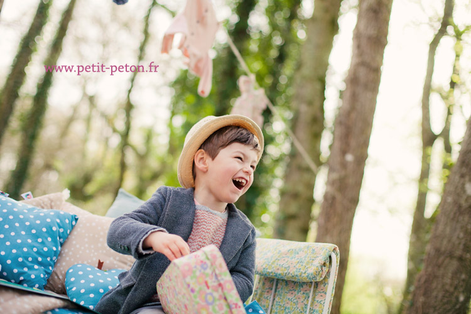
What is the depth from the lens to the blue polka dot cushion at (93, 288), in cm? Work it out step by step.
Edges: (66, 271), (125, 271)
True size across the view ~ 27.0 cm
Size in pixels = 125 - 66 = 59 px
Focal length ~ 410 px
Depth = focal length * true size / size in pixels = 410 * 27.0 / 59 = 187.6 cm
